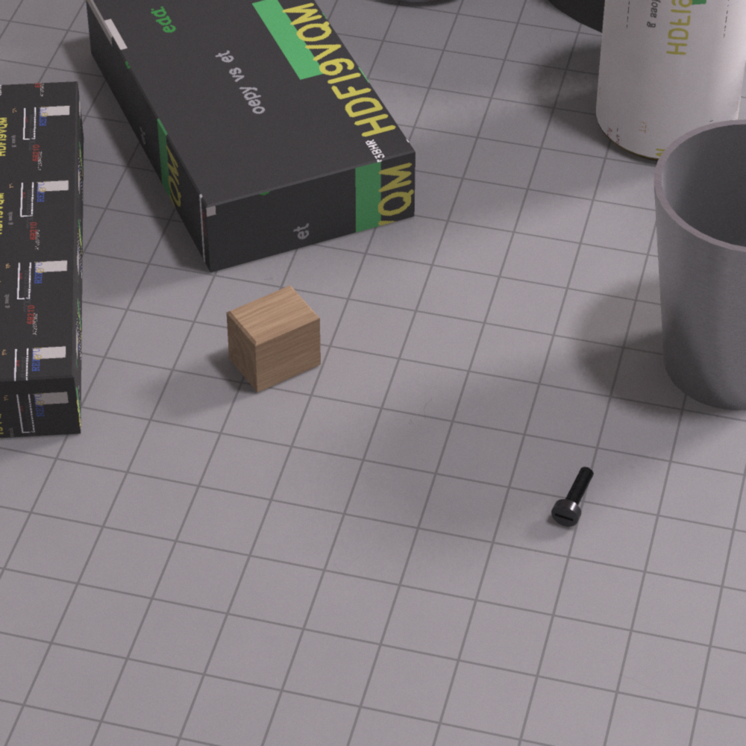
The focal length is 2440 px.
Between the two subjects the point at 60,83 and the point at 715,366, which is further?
the point at 60,83

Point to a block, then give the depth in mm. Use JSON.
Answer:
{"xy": [274, 338], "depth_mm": 1006}

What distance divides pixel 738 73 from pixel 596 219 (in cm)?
9.3

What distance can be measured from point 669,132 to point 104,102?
267mm

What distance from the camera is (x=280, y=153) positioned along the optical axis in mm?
1072

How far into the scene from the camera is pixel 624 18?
108.2cm

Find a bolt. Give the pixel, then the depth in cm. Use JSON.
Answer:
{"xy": [569, 505], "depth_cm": 96.3}

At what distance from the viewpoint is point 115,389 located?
3.359ft

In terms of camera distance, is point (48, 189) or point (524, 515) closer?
point (524, 515)

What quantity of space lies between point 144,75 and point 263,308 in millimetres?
155

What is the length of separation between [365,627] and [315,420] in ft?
0.366

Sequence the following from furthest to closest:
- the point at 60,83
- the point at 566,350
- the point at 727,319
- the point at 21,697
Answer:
the point at 60,83, the point at 566,350, the point at 727,319, the point at 21,697

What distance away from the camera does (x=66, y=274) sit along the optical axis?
102.4 centimetres

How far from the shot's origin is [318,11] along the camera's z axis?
3.756 feet

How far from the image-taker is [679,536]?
96.6 cm

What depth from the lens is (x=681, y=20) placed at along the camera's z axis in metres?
1.067

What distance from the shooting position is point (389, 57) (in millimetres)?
1184

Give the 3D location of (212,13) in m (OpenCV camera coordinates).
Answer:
(-0.075, -0.168, 1.144)

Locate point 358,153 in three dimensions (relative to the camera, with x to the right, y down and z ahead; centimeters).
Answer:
(-0.6, -9.6, 107.2)
